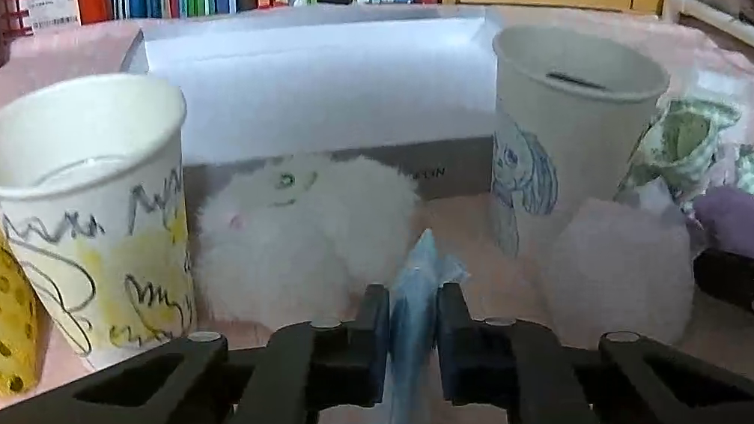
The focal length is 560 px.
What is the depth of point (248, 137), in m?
0.309
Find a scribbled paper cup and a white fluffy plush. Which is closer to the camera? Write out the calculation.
Scribbled paper cup: pixel (47, 189), depth ≈ 11.8 cm
White fluffy plush: pixel (297, 233), depth ≈ 18.9 cm
Comparison: 11.8 < 18.9
Answer: scribbled paper cup
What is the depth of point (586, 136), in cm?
20.1
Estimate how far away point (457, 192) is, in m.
0.274
